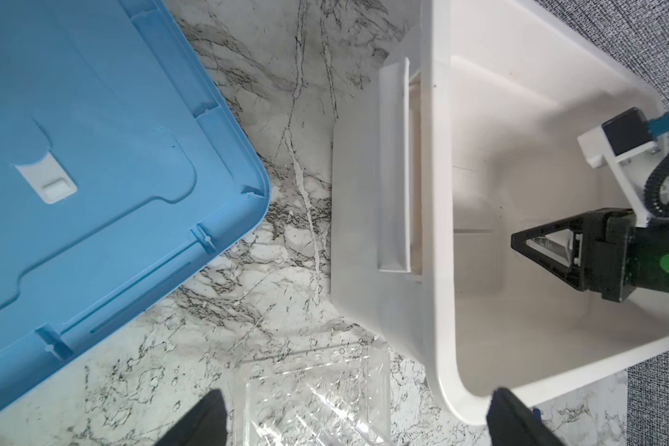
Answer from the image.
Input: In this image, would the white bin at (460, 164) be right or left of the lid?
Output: Right
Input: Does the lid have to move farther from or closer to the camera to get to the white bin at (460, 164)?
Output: Farther
